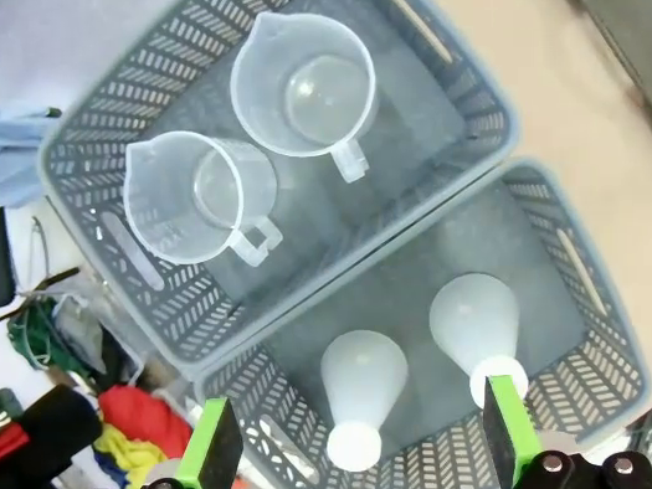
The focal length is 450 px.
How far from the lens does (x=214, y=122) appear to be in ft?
1.340

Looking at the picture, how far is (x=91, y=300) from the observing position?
1399mm

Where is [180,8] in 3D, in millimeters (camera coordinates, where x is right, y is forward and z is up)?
(-102, 280, 170)

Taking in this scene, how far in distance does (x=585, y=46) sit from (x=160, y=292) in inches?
17.43

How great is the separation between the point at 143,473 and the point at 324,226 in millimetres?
1321

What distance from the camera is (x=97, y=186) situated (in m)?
0.366

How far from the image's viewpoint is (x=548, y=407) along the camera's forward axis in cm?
35.4

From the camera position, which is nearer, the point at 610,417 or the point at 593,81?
the point at 610,417

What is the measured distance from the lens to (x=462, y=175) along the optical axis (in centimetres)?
27.4

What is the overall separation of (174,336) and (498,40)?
1.244 feet

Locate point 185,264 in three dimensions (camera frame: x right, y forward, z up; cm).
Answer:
(-13.4, 41.6, -1.9)

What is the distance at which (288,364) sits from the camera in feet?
1.454

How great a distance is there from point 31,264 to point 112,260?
64.70 inches

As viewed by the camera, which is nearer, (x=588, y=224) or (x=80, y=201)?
(x=80, y=201)

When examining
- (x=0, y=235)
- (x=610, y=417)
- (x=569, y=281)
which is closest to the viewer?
(x=610, y=417)

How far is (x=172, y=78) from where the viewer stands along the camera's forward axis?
1.199 feet

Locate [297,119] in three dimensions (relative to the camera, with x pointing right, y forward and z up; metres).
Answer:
(-0.025, 0.394, 0.112)

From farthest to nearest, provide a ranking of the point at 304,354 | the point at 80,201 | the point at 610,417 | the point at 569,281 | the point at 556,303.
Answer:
the point at 304,354
the point at 556,303
the point at 569,281
the point at 80,201
the point at 610,417

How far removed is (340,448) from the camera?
29.9 cm

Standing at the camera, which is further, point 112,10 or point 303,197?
point 112,10

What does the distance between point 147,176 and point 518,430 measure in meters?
0.316

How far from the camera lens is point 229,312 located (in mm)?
425

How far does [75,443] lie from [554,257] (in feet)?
4.426
